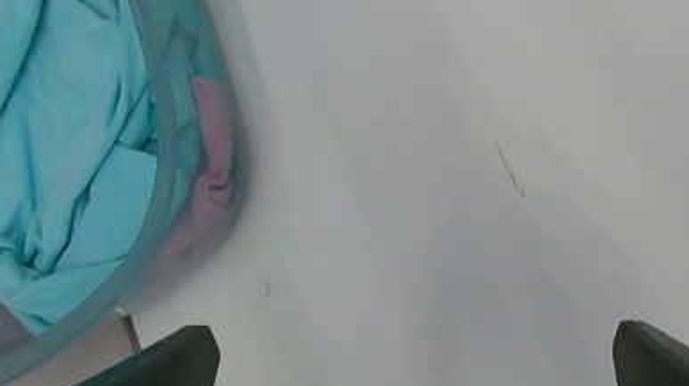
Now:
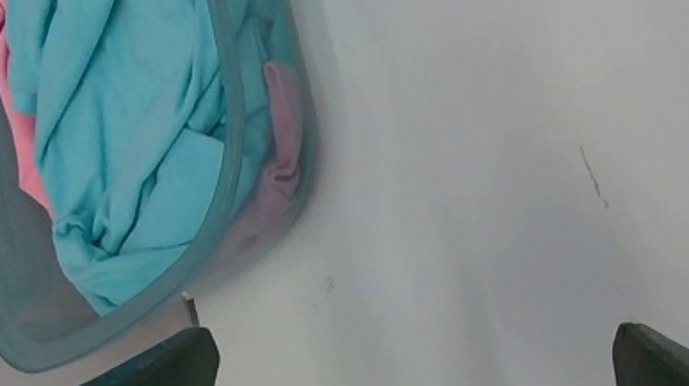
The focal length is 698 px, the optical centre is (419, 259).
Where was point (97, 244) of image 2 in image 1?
[29, 265]
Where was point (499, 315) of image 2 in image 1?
[431, 305]
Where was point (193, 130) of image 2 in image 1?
[124, 146]
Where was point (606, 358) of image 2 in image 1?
[531, 335]
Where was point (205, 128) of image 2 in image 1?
[136, 144]
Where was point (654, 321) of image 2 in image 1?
[571, 297]
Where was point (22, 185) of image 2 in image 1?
out of view
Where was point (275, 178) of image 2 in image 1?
[208, 188]
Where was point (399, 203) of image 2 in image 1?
[330, 206]
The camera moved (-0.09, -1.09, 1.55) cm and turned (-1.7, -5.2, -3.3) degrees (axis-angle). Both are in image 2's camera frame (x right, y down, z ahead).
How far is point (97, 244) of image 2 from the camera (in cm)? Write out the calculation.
Match in image 1: (29, 265)
Lens distortion: small
With the camera's turn undone = (29, 265) rotated by (1.7, 5.2, 3.3) degrees = (109, 225)
Parallax in y = 225 - 244 = -19 px
Pixels from centre = 225 - 259 = -34 px
Depth = (focal length × move down - pixels from centre × move ahead) / parallax = (698 × (-1.09) - (-34) × 1.55) / (-19) = (-760.82 - (-52.7)) / (-19) = -708.12 / (-19) = 37.3 cm
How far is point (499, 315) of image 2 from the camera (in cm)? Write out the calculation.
Match in image 1: (431, 305)
Lens distortion: small
With the camera's turn undone = (431, 305) rotated by (1.7, 5.2, 3.3) degrees = (492, 287)
Parallax in y = 287 - 315 = -28 px
Pixels from centre = 287 - 259 = 28 px
Depth = (focal length × move down - pixels from centre × move ahead) / parallax = (698 × (-1.09) - 28 × 1.55) / (-28) = (-760.82 - 43.4) / (-28) = -804.22 / (-28) = 28.7 cm
